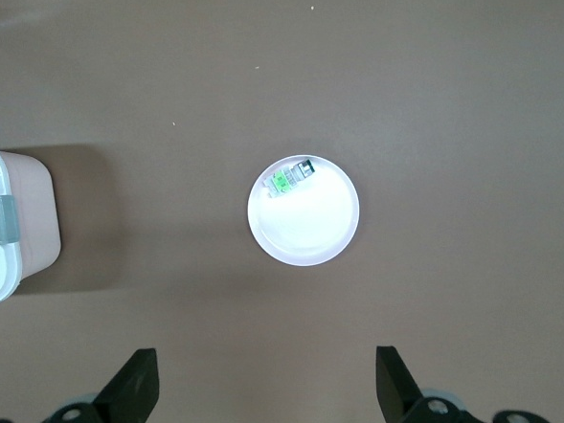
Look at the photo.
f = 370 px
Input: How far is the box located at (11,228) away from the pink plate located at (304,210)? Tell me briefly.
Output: About 42.2 cm, straight-line.
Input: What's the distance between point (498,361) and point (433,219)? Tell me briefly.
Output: Roughly 28.3 cm in a straight line.
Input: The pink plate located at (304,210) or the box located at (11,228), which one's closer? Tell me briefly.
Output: Closer: the box
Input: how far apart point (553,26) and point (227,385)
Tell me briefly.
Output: Close to 81.6 cm.
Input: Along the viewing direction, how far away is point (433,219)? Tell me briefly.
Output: Somewhere near 62.0 cm.
